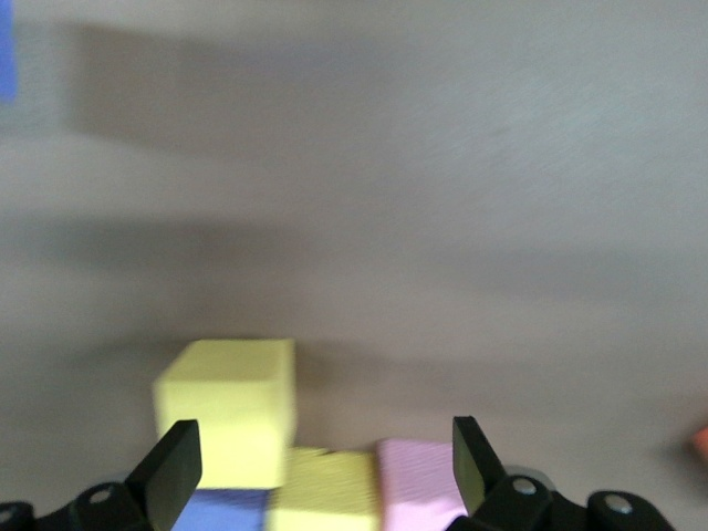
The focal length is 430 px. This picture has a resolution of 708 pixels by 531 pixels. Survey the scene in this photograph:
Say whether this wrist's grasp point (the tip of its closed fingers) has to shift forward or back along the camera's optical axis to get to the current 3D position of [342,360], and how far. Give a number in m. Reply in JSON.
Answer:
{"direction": "forward", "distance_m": 0.115}

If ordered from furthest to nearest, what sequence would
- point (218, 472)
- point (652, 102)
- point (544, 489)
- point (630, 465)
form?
point (630, 465) > point (652, 102) > point (218, 472) > point (544, 489)

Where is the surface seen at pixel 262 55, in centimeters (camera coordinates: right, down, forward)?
(-5.3, -12.0, 24.0)

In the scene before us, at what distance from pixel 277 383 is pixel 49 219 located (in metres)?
0.17

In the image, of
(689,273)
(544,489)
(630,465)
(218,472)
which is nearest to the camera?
(544,489)

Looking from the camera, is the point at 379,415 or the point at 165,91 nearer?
the point at 165,91

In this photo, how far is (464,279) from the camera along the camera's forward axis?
269 mm

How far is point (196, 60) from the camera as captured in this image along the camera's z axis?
24.0 cm

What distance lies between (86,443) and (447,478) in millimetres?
242

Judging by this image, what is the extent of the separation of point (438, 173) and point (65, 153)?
0.724ft

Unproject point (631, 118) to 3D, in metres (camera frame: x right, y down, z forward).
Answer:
(0.163, -0.088, 0.251)

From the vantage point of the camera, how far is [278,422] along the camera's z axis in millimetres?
223

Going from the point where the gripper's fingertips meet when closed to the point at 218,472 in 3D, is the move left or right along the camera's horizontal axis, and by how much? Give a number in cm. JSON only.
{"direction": "left", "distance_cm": 6.3}

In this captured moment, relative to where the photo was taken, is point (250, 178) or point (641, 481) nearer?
point (250, 178)

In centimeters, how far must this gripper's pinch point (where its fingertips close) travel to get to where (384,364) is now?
12.0

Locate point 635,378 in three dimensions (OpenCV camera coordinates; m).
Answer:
(0.187, 0.075, 0.285)

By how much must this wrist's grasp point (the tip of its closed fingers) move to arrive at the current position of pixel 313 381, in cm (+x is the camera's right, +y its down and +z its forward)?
(-1.8, 1.5, 11.8)

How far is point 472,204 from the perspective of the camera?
0.851 ft

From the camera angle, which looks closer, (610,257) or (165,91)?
(165,91)

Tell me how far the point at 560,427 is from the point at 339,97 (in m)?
0.26

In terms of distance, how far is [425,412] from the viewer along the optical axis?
28.8 centimetres

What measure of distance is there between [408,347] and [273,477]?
0.11m

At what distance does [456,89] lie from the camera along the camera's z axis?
0.25 m

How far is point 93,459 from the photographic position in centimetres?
29.2

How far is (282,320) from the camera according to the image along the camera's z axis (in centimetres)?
27.3

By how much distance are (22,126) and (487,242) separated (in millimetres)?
283

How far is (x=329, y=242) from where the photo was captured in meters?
0.26
